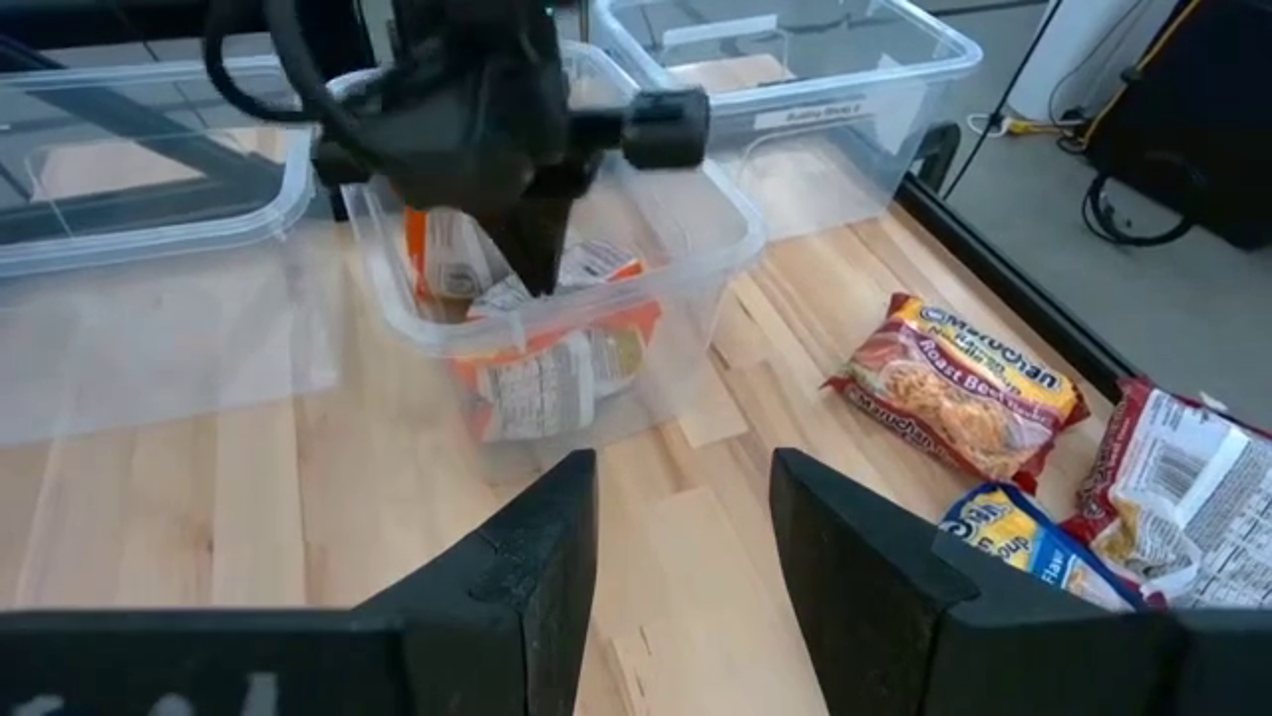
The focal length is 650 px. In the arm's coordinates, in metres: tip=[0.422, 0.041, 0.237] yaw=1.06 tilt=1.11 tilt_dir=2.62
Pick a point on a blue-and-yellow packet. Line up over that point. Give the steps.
Blue-and-yellow packet: at (996, 520)
Spot straight below the gripper: below the picture
Offset right in the picture ≈ 0.190 m
Offset up in the picture ≈ 0.111 m
Picture right, in the arm's axes = (cos(yaw), sin(yaw)) = (cos(1.06), sin(1.06)) = (0.489, 0.872)
Picture up, in the arm's axes = (-sin(yaw), cos(yaw)) = (-0.872, 0.489)
Move = offset right * picture right + offset up * picture up = 0.190 * (0.489, 0.872) + 0.111 * (-0.872, 0.489) = (-0.004, 0.220) m
New position = tip + move = (0.422, 0.041) + (-0.004, 0.220) = (0.418, 0.261) m
Distance to move = sqrt((-0.004)^2 + 0.220^2) = 0.220 m
Lined up already (within 0.02 m)? 0.220 >= 0.02, so no
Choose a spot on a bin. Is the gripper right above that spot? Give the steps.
Bin: at (805, 90)
Spot straight below the gripper: below the picture
Offset right in the picture ≈ 0.106 m
Offset up in the picture ≈ 0.355 m
Picture right, in the arm's axes = (cos(yaw), sin(yaw)) = (cos(1.06), sin(1.06)) = (0.489, 0.872)
Picture up, in the arm's axes = (-sin(yaw), cos(yaw)) = (-0.872, 0.489)
Move = offset right * picture right + offset up * picture up = 0.106 * (0.489, 0.872) + 0.355 * (-0.872, 0.489) = (-0.258, 0.266) m
New position = tip + move = (0.422, 0.041) + (-0.258, 0.266) = (0.164, 0.307) m
Distance to move = sqrt((-0.258)^2 + 0.266^2) = 0.371 m
Lined up (within 0.02 m)? 0.371 >= 0.02, so no
